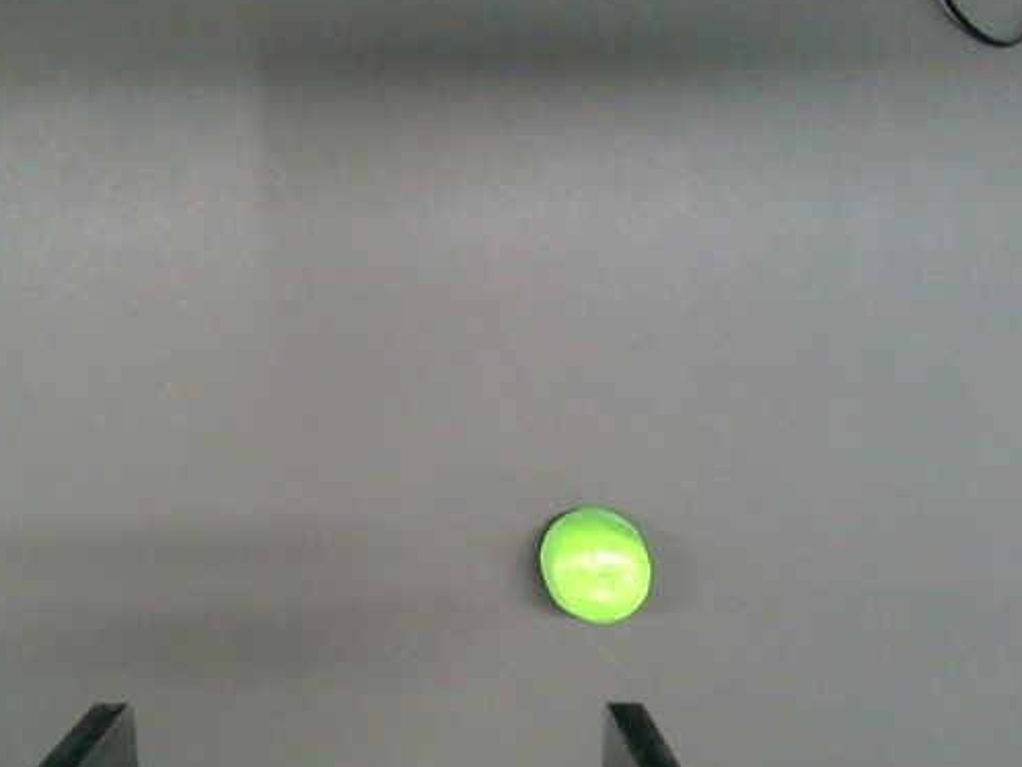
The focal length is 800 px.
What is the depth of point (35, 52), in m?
0.55
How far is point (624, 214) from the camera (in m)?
0.56
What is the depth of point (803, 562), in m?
0.60
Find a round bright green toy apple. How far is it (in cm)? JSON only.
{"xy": [595, 556], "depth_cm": 53.2}
